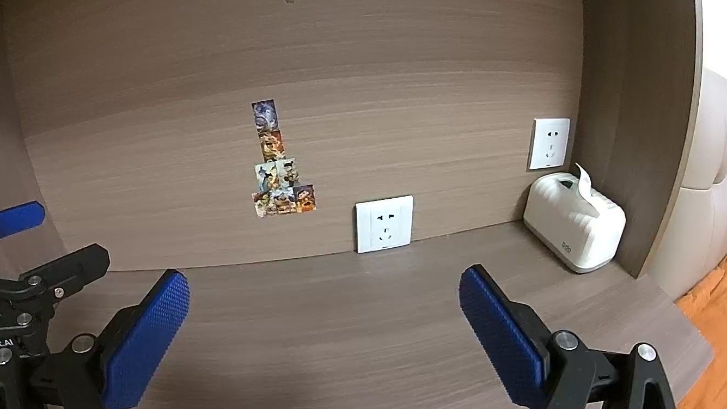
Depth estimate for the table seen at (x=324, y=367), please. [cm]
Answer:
32.0 cm.
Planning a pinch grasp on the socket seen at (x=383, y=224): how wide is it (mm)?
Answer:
It measures about 88 mm.
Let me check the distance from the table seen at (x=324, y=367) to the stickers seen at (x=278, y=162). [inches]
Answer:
They're about 10.2 in apart.
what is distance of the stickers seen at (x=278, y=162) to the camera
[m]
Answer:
It's roughly 0.433 m from the lens.
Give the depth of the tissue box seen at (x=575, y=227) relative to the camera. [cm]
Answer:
It's about 36.8 cm away.
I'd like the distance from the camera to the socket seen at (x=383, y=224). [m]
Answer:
Depth: 0.477 m.
